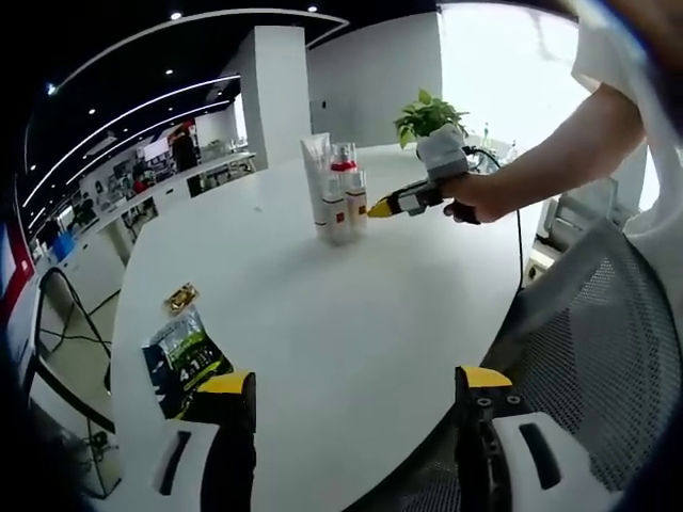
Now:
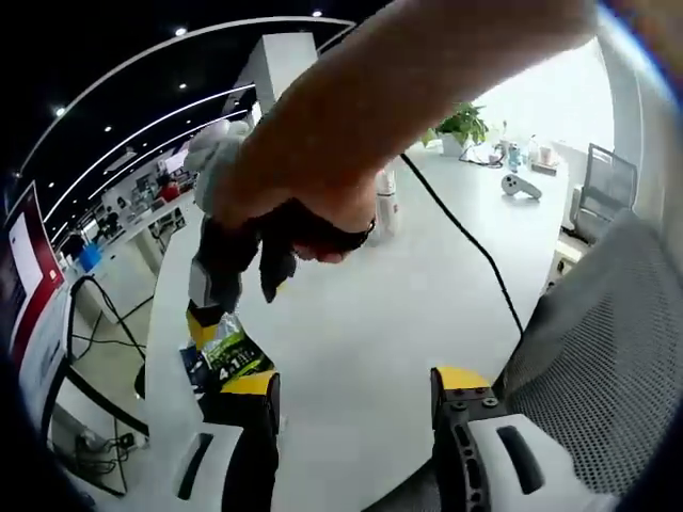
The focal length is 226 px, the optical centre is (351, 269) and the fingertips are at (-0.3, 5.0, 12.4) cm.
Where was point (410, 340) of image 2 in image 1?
[379, 341]
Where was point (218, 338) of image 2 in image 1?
[179, 337]
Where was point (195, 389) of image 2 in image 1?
[157, 390]
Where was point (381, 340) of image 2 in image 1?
[351, 340]
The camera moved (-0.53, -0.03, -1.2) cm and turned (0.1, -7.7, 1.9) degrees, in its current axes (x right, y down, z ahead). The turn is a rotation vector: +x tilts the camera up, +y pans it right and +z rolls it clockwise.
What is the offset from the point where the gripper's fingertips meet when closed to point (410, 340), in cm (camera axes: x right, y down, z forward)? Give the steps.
In image 1: (379, 341)
Lens distortion: small
Corrected for the turn = (379, 341) rotated by (-0.1, 7.7, -1.9) degrees = (413, 342)
Parallax in x = 413 - 410 = 3 px, too small to triangulate
Estimated depth ≈ 22.9 cm
Right of the camera ≈ 6.3 cm
Down from the camera ≈ 7.7 cm
Offset = (right, down, depth) - fingertips = (6.3, 7.7, 22.9) - (-0.3, 5.0, 12.4) = (6.6, 2.7, 10.5) cm
Between the fingers? no
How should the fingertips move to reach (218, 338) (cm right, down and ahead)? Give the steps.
In image 1: (179, 337)
Lens distortion: too large to triangulate
Estimated depth ≈ 26.6 cm
Right of the camera ≈ -18.7 cm
Down from the camera ≈ 9.8 cm
Offset = (right, down, depth) - fingertips = (-18.7, 9.8, 26.6) - (-0.3, 5.0, 12.4) = (-18.4, 4.8, 14.2) cm
Between the fingers? no
